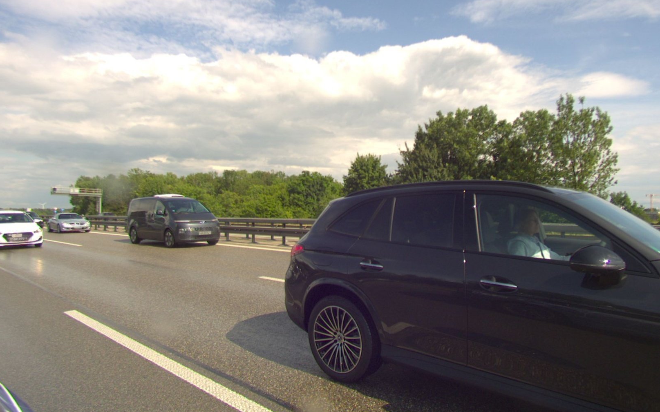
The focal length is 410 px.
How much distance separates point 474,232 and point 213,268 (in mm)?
7696

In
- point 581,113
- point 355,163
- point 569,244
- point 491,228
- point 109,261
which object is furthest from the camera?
point 355,163

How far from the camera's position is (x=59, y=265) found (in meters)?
11.1

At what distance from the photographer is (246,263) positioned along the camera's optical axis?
36.2 feet

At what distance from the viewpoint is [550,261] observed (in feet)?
11.1

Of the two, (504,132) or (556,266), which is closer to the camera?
(556,266)

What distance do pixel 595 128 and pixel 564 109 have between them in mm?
2689

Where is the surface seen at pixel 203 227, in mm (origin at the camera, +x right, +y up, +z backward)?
(-4947, -824, -16146)

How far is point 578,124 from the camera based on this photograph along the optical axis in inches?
1319

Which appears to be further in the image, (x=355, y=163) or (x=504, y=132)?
(x=355, y=163)

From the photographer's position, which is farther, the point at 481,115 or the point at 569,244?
the point at 481,115

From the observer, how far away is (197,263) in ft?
36.6

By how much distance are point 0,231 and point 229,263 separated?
1102 centimetres

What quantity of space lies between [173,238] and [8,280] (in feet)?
21.8

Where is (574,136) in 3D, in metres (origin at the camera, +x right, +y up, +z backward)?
(19.23, 5.34, -31.62)

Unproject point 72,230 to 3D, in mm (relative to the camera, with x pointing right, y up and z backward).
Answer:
(-16691, -1537, -26795)

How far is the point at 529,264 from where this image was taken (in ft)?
12.7

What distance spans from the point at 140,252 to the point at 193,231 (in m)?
2.26

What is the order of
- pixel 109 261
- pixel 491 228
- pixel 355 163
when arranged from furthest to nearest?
pixel 355 163 > pixel 109 261 > pixel 491 228

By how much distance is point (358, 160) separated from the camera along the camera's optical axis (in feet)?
153

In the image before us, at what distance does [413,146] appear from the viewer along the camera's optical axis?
44.2 meters

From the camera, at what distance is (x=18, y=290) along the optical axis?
25.5 ft

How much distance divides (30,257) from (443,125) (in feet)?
114
